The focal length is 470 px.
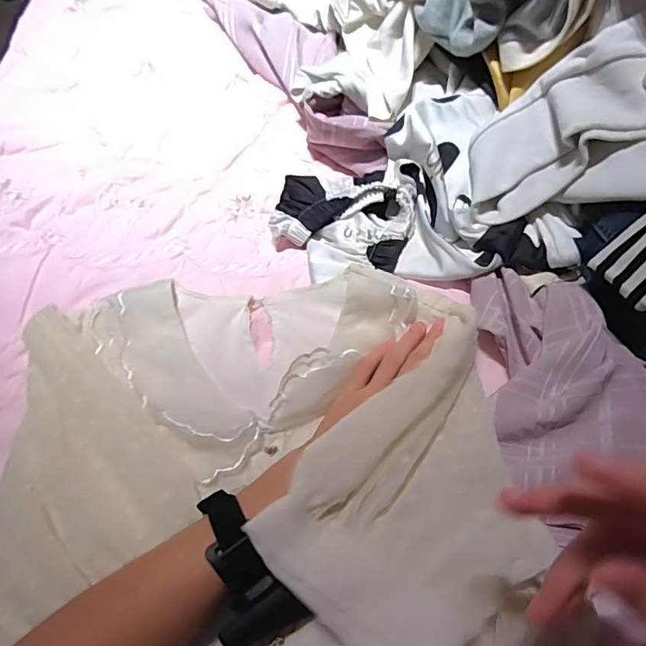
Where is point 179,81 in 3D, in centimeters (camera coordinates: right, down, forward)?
(-16.9, -28.9, 67.1)

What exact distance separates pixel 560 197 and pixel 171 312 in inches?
14.60

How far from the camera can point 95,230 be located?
0.534 meters

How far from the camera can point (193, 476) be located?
370mm

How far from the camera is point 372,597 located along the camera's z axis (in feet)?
0.903

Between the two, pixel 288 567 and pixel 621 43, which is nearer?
pixel 288 567

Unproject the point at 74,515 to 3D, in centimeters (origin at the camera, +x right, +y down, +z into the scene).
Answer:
(-18.2, 14.5, 36.1)

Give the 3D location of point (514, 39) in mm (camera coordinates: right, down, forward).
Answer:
(184, -264, 477)

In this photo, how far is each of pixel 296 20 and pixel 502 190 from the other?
380mm

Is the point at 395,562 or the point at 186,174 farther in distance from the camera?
the point at 186,174

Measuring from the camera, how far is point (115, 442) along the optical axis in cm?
38.6

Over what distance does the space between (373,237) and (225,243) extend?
15.1 cm

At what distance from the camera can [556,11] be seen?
1.529 feet

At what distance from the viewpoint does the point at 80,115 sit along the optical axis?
0.626 meters

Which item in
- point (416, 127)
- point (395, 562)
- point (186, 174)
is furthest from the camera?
point (186, 174)

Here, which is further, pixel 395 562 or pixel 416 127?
pixel 416 127

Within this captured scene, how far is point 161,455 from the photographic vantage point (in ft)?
1.231

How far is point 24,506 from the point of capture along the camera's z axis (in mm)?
362

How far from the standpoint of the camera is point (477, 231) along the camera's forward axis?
460 millimetres

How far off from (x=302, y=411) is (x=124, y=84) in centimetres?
49.1

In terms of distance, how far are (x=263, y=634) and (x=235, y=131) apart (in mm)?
524

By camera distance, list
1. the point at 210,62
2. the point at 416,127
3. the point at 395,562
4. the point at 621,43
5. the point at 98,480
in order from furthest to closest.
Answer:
1. the point at 210,62
2. the point at 416,127
3. the point at 621,43
4. the point at 98,480
5. the point at 395,562

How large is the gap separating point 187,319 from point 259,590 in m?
0.245
